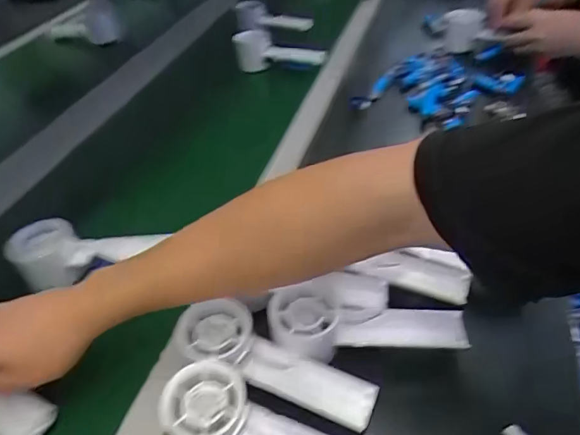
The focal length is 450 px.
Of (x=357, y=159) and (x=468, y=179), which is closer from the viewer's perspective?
(x=468, y=179)

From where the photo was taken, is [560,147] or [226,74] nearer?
[560,147]

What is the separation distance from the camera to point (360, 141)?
70.9cm

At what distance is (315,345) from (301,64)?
0.544 metres

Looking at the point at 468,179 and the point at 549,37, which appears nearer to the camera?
the point at 468,179

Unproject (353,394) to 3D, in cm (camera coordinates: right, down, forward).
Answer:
(4.8, 13.3, 34.0)

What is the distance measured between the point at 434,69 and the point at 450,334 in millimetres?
491

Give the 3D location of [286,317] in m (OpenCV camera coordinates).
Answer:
(-0.003, 0.082, 0.368)

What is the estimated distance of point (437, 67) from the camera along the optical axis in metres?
0.719

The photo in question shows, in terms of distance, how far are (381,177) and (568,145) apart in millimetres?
96

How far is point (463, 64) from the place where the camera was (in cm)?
72.5

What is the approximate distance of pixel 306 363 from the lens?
353 millimetres

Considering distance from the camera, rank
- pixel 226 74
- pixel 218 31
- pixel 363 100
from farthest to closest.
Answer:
pixel 226 74 > pixel 218 31 > pixel 363 100

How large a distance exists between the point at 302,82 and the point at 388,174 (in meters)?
0.632

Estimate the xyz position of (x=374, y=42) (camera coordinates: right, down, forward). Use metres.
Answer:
(0.163, -0.340, 0.879)

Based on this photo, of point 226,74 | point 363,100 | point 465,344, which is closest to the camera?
point 465,344

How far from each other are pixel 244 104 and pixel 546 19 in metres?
0.578

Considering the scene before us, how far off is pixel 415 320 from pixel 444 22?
0.627 m

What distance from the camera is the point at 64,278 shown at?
44.8 cm

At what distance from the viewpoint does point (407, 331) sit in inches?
14.64

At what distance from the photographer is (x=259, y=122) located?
3.616ft

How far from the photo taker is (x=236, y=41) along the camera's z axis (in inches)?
29.60

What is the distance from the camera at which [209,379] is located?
1.075 ft
